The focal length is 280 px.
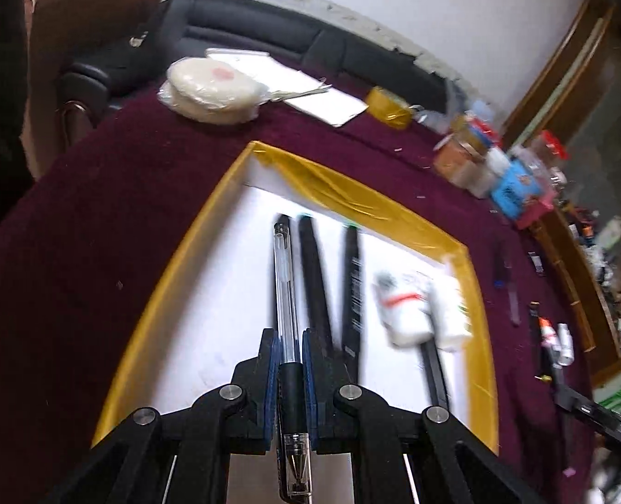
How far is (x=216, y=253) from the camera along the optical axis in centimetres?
18.2

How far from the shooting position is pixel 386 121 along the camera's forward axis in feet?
1.716

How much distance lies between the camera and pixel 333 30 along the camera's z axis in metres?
1.120

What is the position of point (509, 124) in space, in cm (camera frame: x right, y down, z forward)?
(124.8, -79.5, 130.9)

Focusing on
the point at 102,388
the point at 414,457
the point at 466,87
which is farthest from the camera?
the point at 466,87

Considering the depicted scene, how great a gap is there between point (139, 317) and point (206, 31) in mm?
1475

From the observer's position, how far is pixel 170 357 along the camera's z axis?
130mm

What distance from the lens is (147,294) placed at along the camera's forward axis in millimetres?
147

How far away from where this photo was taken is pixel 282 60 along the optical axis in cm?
54.9

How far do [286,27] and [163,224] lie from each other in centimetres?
138.7

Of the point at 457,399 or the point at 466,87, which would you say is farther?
the point at 466,87

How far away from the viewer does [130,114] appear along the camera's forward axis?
23.4 cm

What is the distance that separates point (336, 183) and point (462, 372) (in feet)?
0.635

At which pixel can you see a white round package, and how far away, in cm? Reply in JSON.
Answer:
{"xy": [211, 89], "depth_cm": 24.0}

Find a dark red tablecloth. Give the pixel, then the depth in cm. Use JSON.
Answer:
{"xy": [87, 238], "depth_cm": 14.5}

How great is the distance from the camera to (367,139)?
1.384ft

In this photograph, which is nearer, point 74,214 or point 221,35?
point 74,214

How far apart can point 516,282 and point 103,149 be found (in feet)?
1.924

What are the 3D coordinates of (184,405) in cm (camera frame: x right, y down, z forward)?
(-6.3, 7.8, 11.8)

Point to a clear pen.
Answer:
(286, 303)
